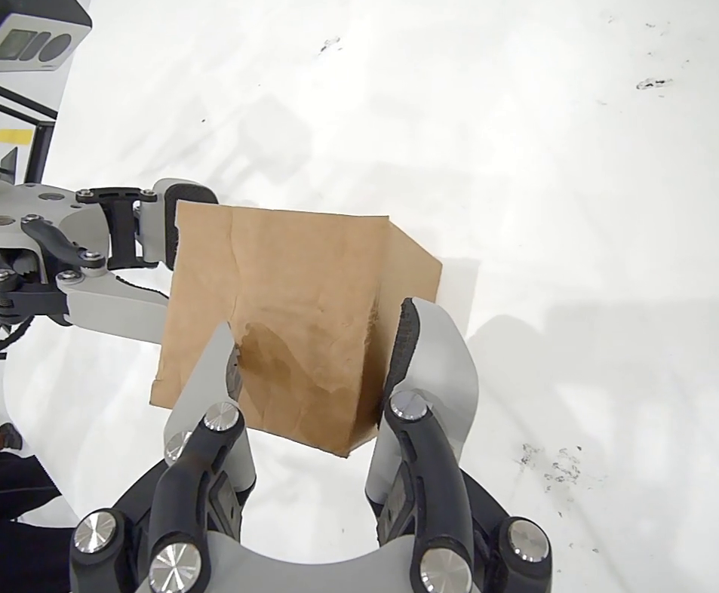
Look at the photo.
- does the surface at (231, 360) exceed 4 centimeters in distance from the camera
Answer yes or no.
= yes
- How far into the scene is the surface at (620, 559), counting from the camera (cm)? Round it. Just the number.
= 14
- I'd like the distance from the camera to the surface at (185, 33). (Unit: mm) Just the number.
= 302
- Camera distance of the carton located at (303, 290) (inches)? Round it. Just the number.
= 4
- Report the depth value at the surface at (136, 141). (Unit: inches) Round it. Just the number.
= 13
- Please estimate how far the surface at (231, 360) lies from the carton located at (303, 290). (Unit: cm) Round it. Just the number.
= 3
